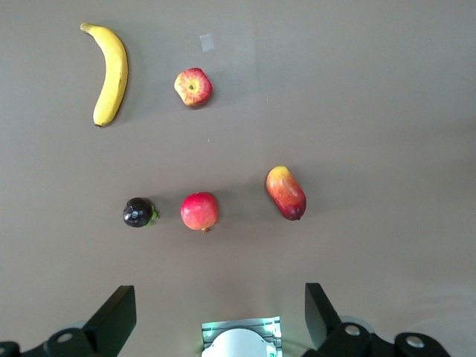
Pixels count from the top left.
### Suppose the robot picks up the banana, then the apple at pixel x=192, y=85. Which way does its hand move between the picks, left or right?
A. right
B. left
A.

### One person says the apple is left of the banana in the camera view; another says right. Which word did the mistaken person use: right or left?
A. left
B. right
A.

